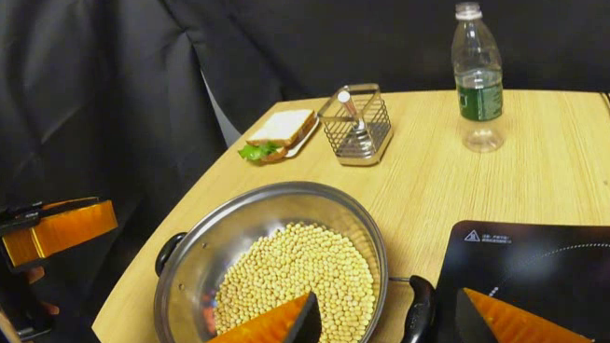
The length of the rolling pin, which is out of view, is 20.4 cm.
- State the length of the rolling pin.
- The rolling pin is 20.4 cm long.
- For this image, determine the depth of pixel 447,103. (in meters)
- Around 0.521 m.
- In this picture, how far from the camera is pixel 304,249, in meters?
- Estimated at 0.339 m.
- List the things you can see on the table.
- There is a metal pan of beans, a sandwich, a wire basket, a plastic bottle and a black cooktop.
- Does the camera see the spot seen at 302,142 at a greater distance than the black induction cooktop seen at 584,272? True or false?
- true
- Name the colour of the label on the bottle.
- Green
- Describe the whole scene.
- A light wooden table stands in front of black cloth, with a metal pan of pale yellow beans near the camera. Behind the pan are a sandwich, a small wire basket and a clear plastic bottle, and a black cooktop sits on the right. Orange gripper parts show at the edges of the view.
